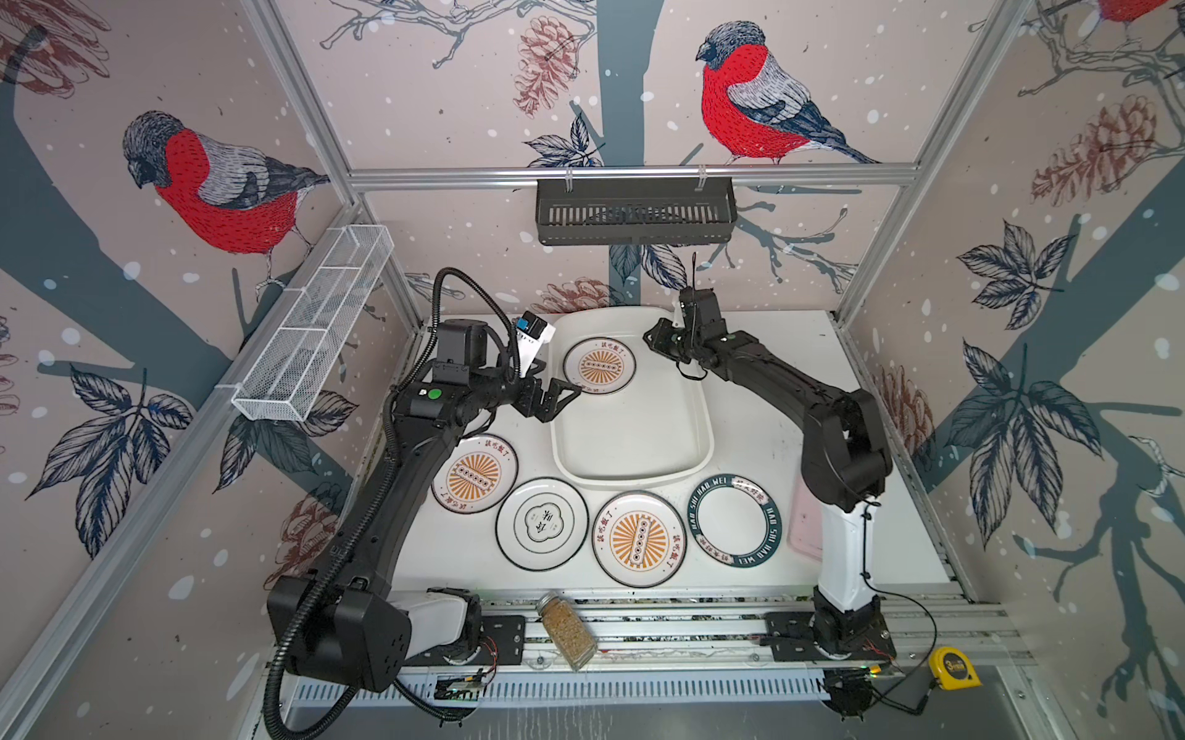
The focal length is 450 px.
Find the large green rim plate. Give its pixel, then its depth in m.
(735, 519), 0.873 m
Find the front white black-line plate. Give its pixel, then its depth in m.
(542, 523), 0.873 m
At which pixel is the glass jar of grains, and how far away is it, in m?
(576, 640), 0.705 m
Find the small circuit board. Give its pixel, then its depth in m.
(448, 689), 0.720 m
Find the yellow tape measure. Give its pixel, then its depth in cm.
(952, 670), 69.8 cm
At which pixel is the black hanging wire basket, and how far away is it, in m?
(569, 211), 0.956 m
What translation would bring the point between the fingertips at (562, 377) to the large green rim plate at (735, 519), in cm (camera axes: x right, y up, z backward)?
32.5, -28.2, -11.4
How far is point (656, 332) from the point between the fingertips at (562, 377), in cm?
21.9
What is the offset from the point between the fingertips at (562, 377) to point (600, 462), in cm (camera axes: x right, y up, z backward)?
6.1, -18.8, -18.5
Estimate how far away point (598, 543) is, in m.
0.846
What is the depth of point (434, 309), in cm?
58.1
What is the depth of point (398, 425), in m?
0.508
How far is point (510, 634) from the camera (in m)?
0.750
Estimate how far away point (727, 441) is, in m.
1.023
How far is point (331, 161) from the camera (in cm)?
89.9
